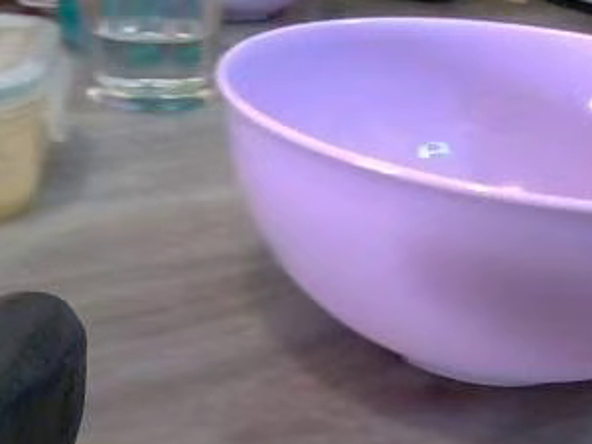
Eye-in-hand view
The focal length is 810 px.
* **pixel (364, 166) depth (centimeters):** 13.7
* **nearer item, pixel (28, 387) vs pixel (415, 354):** pixel (28, 387)
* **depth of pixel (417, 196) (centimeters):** 13.5
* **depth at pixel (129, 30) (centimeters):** 34.2
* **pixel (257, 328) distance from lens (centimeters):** 19.2
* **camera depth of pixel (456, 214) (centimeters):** 13.3
